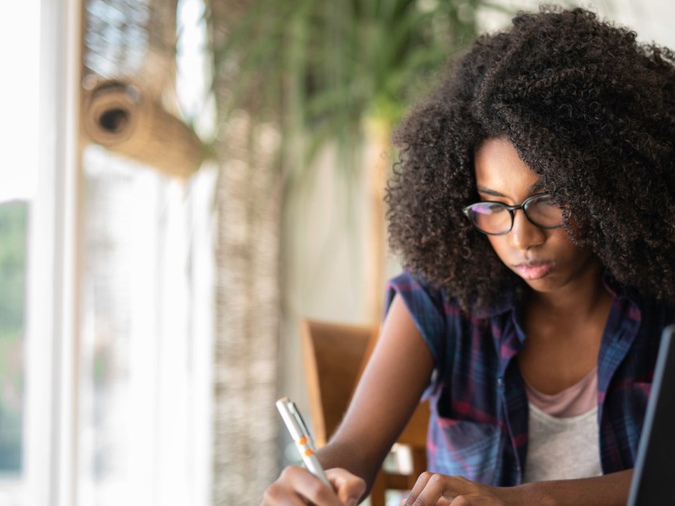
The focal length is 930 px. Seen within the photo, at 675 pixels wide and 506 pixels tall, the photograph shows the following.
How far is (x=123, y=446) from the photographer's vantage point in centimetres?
217

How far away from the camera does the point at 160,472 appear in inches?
92.8

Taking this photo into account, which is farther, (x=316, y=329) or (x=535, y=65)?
(x=316, y=329)

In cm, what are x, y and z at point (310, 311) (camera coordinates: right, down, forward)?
(-9, 19, 309)

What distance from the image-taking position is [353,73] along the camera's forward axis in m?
2.18

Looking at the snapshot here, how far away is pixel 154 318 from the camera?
91.9 inches

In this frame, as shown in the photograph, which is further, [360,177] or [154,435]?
[360,177]

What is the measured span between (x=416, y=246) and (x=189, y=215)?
52.8 inches

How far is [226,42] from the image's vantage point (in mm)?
2024

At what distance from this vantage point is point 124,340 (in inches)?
84.9

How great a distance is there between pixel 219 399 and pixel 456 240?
128 centimetres

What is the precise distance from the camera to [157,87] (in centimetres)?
201

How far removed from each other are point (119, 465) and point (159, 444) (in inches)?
7.8

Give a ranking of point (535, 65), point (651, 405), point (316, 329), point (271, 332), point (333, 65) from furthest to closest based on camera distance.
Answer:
point (271, 332)
point (333, 65)
point (316, 329)
point (535, 65)
point (651, 405)

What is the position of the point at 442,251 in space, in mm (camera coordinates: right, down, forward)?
(144, -3, 1260)

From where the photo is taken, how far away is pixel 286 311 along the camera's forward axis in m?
2.89

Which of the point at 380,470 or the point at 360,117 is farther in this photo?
the point at 360,117

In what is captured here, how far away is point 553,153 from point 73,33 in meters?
0.99

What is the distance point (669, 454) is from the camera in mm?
651

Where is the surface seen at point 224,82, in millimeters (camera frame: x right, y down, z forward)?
(-290, -438, 2403)

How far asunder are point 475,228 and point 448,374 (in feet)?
0.69

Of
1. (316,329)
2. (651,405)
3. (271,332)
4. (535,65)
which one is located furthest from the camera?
(271,332)

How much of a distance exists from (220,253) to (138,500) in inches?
24.9
